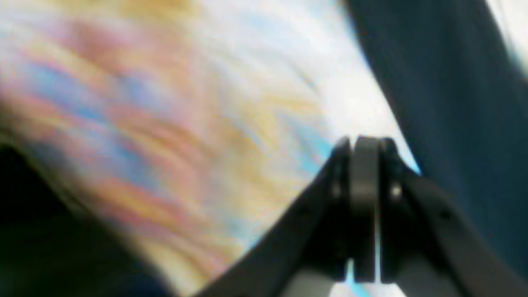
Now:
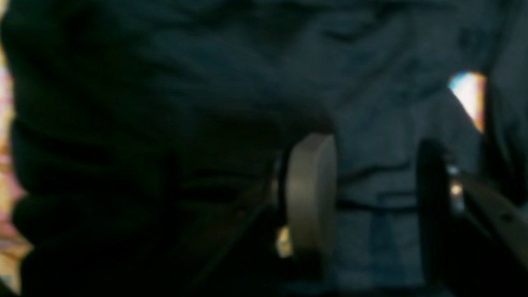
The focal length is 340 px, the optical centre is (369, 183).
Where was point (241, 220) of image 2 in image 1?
on the gripper
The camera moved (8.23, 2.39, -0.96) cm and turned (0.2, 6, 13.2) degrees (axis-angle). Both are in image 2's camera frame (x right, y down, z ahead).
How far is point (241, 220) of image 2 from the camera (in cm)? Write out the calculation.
In image 1: it moves with the camera, so can't triangulate
Depth by eye ≈ 7.8 cm
